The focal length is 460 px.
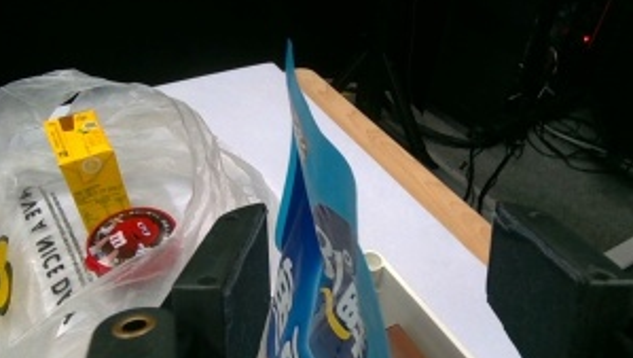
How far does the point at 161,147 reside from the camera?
46.7 centimetres

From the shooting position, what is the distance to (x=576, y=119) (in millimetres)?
1923

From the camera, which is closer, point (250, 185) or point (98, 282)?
point (98, 282)

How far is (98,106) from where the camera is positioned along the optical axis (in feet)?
1.47

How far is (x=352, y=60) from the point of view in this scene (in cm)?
166.2

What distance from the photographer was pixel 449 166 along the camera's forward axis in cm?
163.6

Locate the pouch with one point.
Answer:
(320, 301)

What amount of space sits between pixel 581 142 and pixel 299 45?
1155 mm

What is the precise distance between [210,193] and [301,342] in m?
0.18

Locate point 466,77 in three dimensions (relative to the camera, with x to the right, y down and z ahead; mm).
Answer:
(554, -373, 1686)

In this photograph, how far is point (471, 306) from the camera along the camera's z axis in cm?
39.7

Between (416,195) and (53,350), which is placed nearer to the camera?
(53,350)

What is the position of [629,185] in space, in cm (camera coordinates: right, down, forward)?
(113.5, 2.1, 160.2)

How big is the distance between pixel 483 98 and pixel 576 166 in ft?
1.43

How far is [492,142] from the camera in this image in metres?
1.72

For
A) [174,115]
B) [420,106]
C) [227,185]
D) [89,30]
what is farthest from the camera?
[420,106]

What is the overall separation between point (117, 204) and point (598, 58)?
1.97 meters

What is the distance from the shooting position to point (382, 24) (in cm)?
154.3
